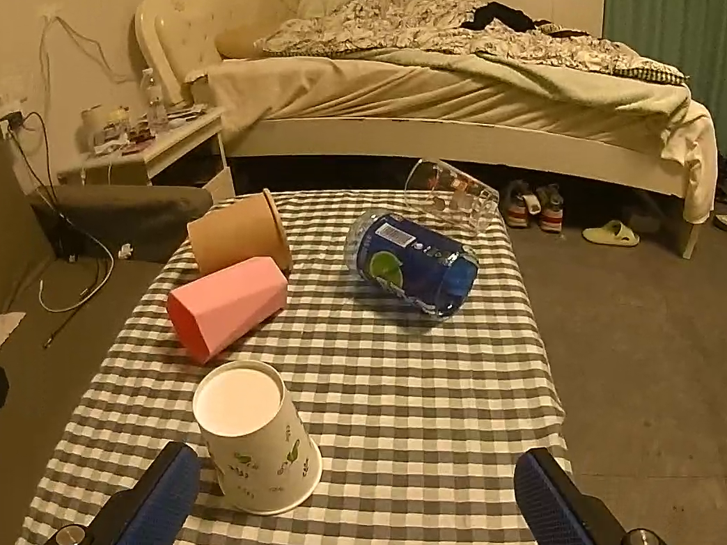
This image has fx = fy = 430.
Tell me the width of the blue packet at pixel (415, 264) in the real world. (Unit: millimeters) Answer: around 66 millimeters
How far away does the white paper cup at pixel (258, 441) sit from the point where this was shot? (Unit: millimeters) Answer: around 214 millimeters
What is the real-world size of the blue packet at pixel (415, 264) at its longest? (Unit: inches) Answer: around 5 inches
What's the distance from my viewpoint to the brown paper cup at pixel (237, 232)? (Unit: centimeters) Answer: around 38 centimeters
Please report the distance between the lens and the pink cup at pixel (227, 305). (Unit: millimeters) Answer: around 332 millimeters
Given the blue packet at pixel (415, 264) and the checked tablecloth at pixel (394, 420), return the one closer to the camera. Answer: the checked tablecloth
